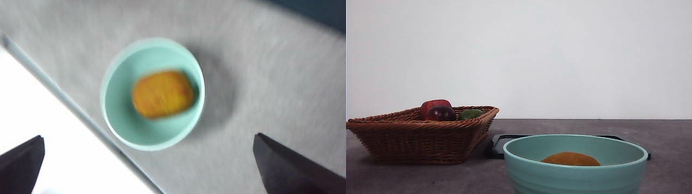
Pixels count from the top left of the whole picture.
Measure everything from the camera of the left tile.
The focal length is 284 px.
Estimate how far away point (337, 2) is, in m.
0.30
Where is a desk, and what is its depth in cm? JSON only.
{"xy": [270, 82], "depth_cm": 30.9}
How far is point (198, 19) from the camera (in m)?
0.36
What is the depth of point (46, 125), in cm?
41.5
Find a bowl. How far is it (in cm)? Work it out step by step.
Position in the image: (122, 119)
Opposite edges: (152, 38), (152, 150)
Size in pixels = 150 - 38 = 112 px
Actual size ≈ 12.1 cm
Distance from the camera = focal length * actual size / size in pixels = 284 * 12.1 / 112 = 30.7 cm
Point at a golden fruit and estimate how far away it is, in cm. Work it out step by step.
Position in the image: (163, 93)
Opposite edges: (131, 99), (192, 88)
Size in pixels = sqrt((192 - 131)^2 + (99 - 88)^2) = 62 px
Actual size ≈ 6.9 cm
Distance from the camera = focal length * actual size / size in pixels = 284 * 6.9 / 62 = 31.6 cm
